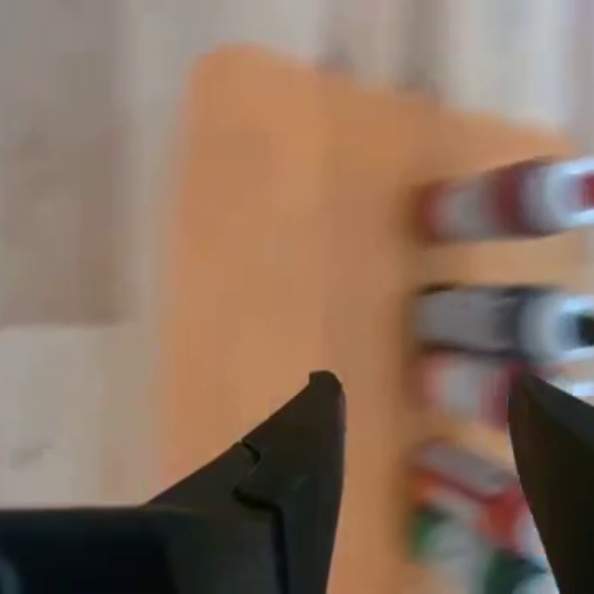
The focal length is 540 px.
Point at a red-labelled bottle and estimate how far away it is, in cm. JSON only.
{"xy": [542, 197], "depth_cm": 21.4}
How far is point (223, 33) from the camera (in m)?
0.239
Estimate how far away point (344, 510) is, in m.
0.278
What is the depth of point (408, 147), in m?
0.291
